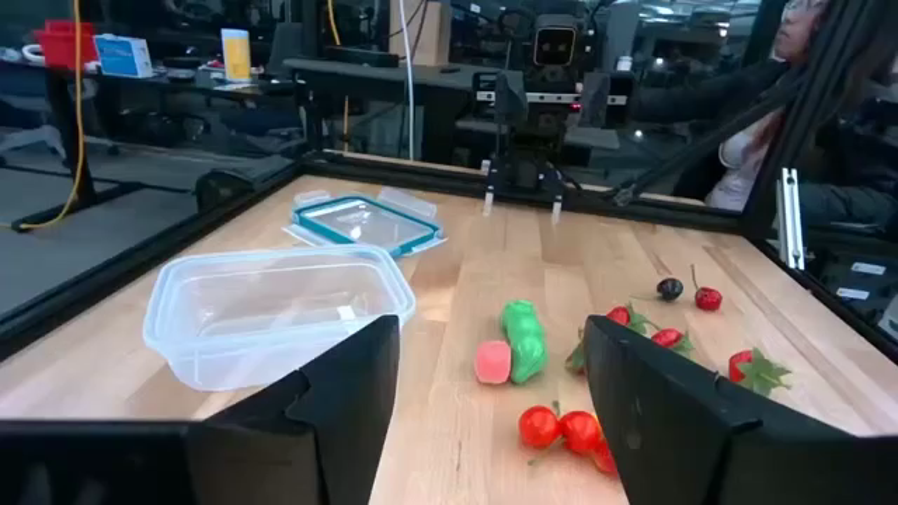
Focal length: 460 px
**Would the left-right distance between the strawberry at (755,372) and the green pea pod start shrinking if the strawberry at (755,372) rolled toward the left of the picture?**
yes

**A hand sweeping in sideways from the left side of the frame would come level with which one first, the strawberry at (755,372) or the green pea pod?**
the green pea pod

